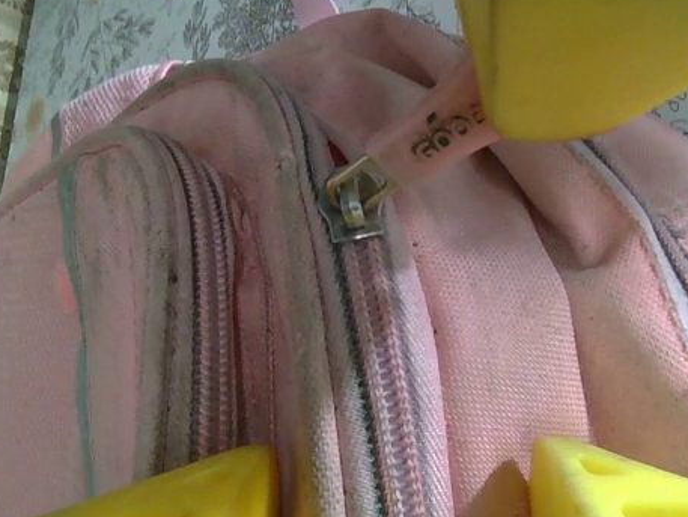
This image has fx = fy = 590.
<question>Depth of point (664, 285) from the viewer? No need to be exact. Reply in plain English.</question>
<answer>I'd say 9 centimeters.</answer>
<question>Range to point (517, 327)? No need to be exact. Reply in plain English.</question>
<answer>Point (517, 327) sits about 10 centimeters away.</answer>
<question>Is the camera more than 7 centimeters away from point (106, 207)? True or false?</question>
<answer>True</answer>
<question>Looking at this photo, what's the depth of point (136, 350)? No need to be exact. Reply in plain English.</question>
<answer>That's 12 centimeters.</answer>
<question>How far into the scene is point (277, 68), counting from the camera? No need to be exact. Reply in plain English.</question>
<answer>Depth: 15 centimeters.</answer>
<question>the depth at point (303, 409)? No need to be exact. Reply in plain English.</question>
<answer>8 centimeters, roughly.</answer>
<question>Does point (407, 445) fall at a range of less than 5 centimeters from the camera? True or false?</question>
<answer>False</answer>
